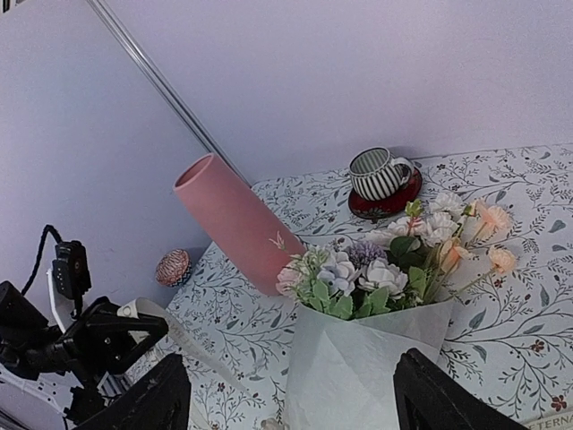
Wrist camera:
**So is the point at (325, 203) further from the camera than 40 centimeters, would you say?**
yes

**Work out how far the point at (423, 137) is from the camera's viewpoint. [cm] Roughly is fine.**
That's 57 centimeters.

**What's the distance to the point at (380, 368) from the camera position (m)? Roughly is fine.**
The camera is 0.28 meters from the point at (380, 368).

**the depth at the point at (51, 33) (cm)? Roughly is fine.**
Close to 56 centimeters.

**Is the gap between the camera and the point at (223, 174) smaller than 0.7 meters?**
yes

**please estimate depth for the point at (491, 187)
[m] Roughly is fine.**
Roughly 0.45 meters from the viewpoint.

